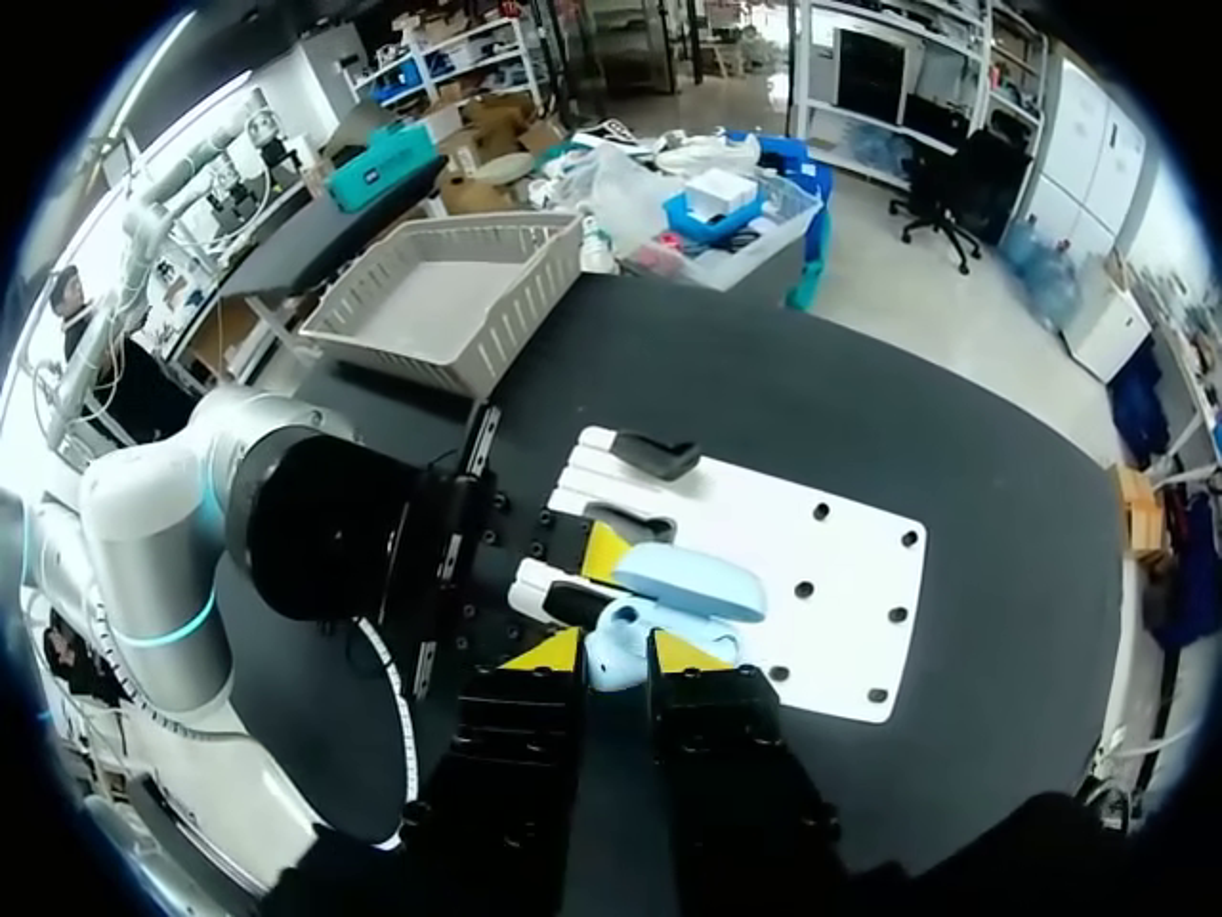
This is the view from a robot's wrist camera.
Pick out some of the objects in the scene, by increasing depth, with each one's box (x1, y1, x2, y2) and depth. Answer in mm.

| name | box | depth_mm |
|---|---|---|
| white board with holes | [548, 428, 926, 722] | 254 |
| beige plastic basket | [300, 212, 580, 397] | 465 |
| white box | [685, 168, 758, 222] | 557 |
| clear plastic bin | [626, 172, 823, 292] | 588 |
| cardboard box | [439, 174, 516, 216] | 1294 |

